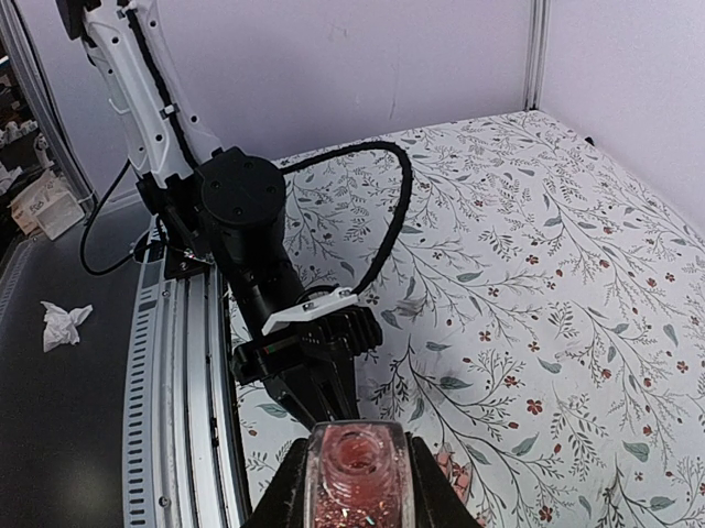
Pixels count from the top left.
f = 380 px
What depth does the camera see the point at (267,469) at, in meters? 0.300 m.
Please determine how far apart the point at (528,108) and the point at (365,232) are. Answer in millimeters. 603 mm.
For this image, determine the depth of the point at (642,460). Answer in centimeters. 24.7 cm.
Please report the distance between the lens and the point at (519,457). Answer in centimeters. 28.0 cm.
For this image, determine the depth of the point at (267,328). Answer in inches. 9.9 in.
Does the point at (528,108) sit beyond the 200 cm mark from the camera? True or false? False.
